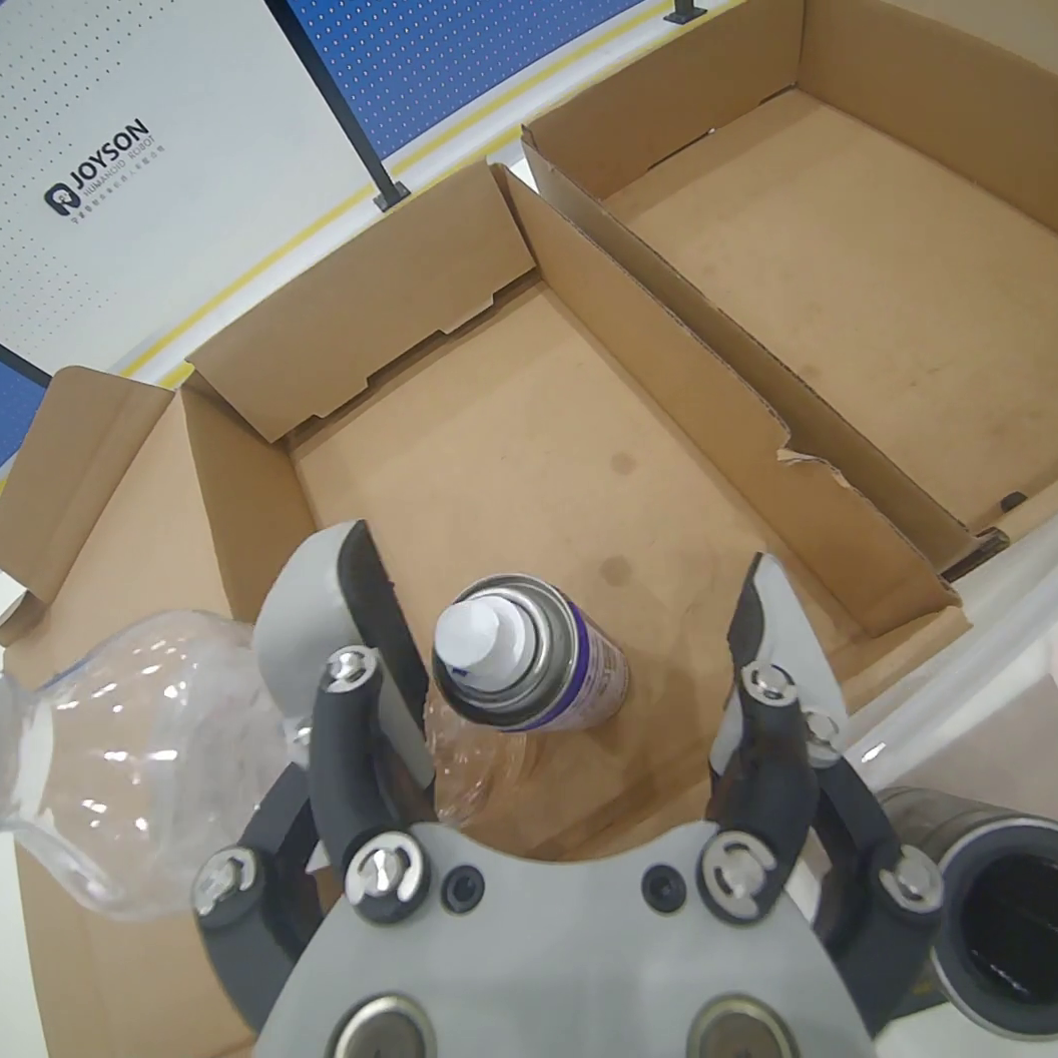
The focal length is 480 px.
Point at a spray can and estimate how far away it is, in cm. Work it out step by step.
Location: (532, 663)
Endpoints: (470, 720), (580, 610)
Size in pixels = √((580 − 470)² + (720 − 610)²) = 156 px
True size ≈ 4.1 cm
Distance = focal length × true size / size in pixels = 480 × 4.1 / 156 = 12.6 cm
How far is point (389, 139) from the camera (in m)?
1.741
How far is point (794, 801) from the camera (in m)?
0.070
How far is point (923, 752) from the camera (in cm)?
17.4
